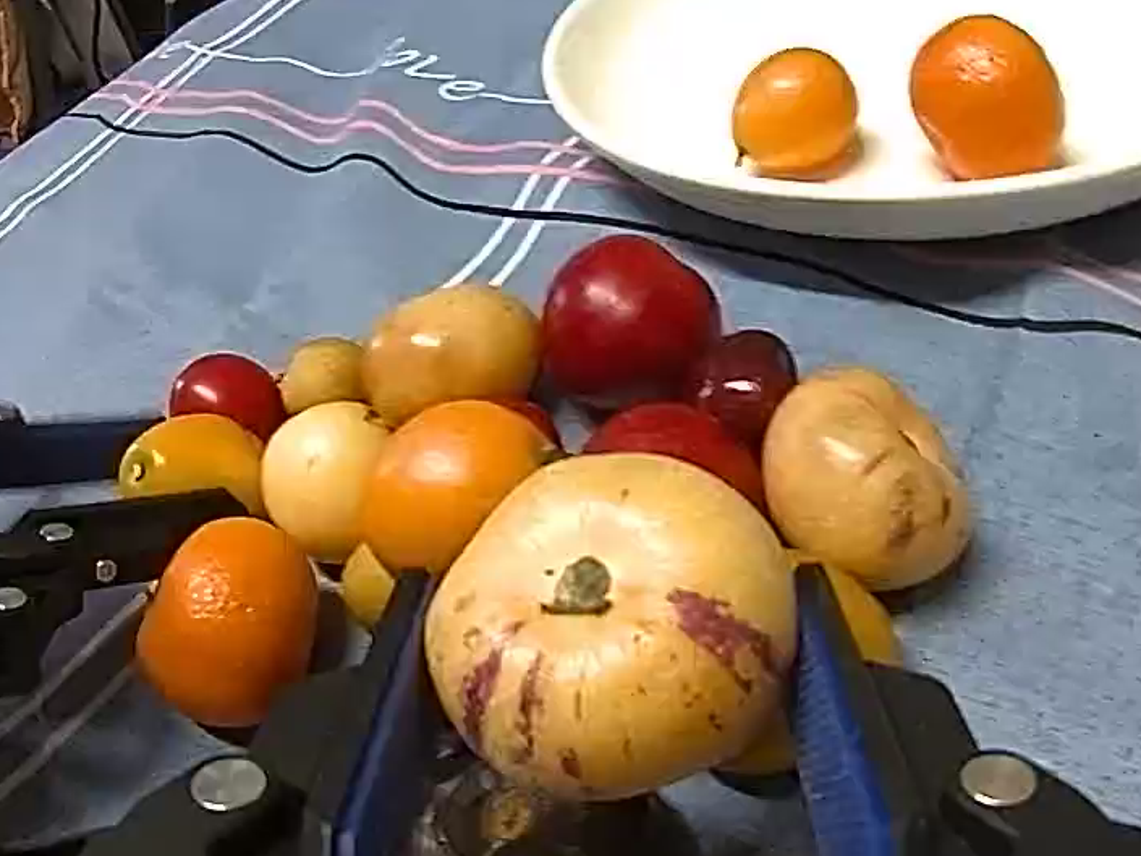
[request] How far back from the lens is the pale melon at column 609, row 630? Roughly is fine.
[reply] 0.10 m.
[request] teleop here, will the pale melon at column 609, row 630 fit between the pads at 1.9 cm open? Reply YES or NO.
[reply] NO.
